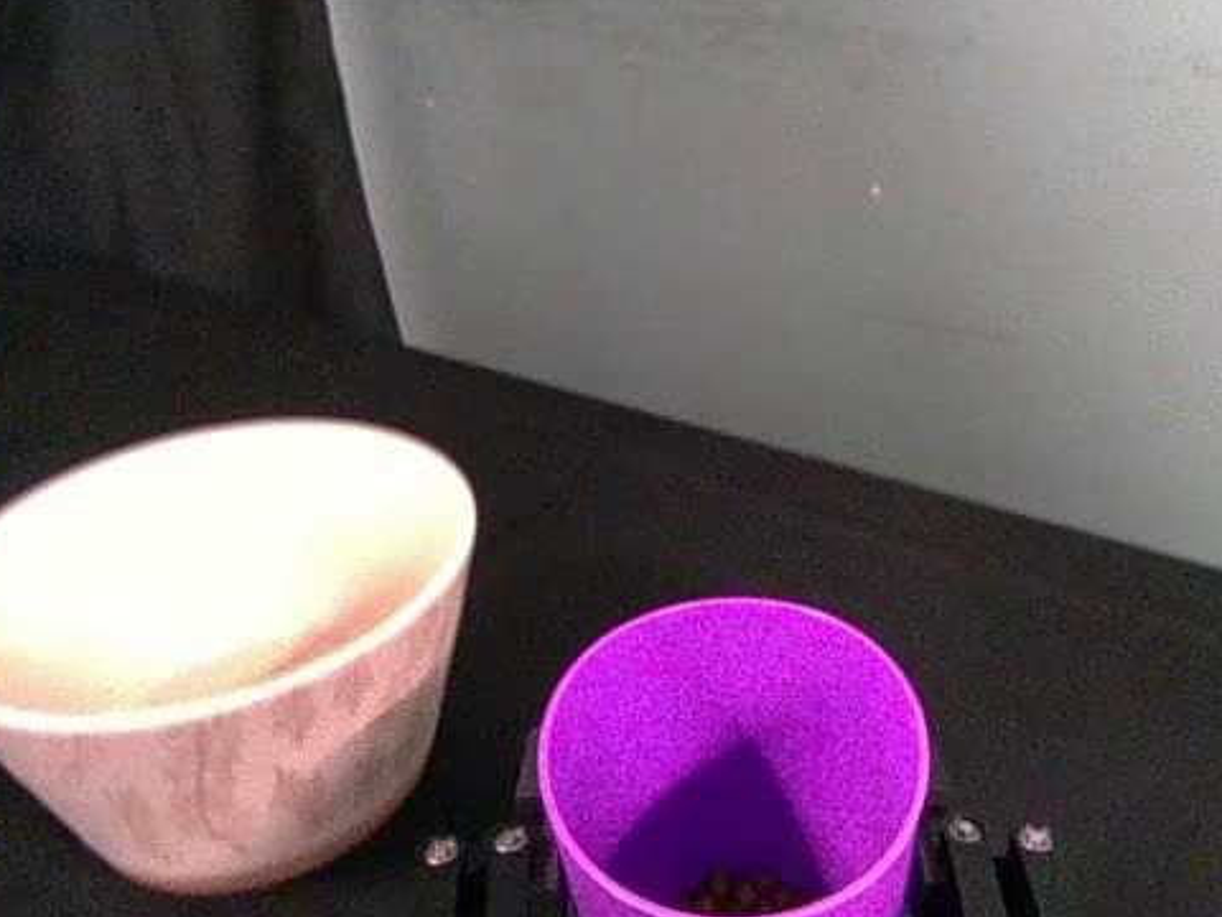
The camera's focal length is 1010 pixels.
[INFO] object width the bowl (inches): 5.1
[INFO] nearer of the bowl and the cup: cup
[INFO] the mung beans depth from viewpoint (inches): 6.5
